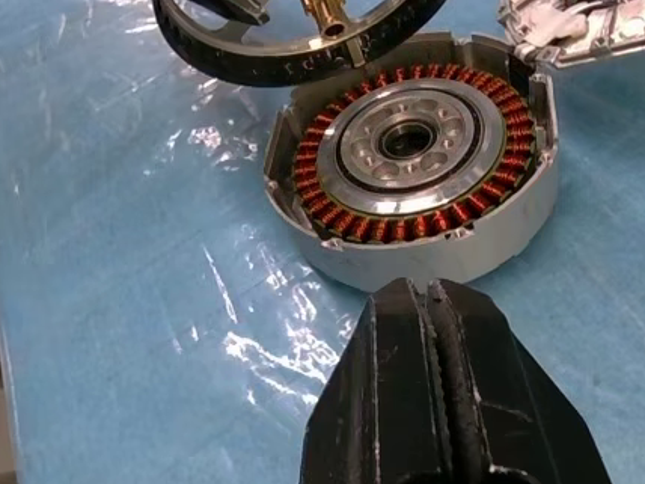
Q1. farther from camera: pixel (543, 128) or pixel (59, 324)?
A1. pixel (59, 324)

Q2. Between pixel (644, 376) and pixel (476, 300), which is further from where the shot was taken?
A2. pixel (644, 376)

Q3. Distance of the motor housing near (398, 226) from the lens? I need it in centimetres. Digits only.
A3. 17.4

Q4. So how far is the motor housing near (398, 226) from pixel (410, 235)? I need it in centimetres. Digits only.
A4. 0.4

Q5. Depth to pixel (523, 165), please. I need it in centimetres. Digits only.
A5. 17.2

